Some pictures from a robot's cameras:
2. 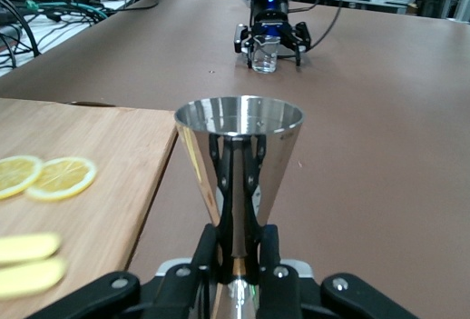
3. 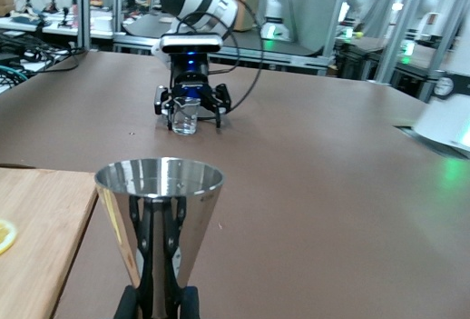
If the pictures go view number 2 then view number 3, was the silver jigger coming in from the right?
Yes.

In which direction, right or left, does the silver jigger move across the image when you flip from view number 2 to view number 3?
Left.

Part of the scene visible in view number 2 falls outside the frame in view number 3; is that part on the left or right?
Left.

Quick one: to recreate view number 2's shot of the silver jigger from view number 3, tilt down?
Yes.

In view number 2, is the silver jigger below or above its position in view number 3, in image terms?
Above.

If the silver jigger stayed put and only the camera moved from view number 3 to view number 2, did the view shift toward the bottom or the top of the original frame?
The bottom.

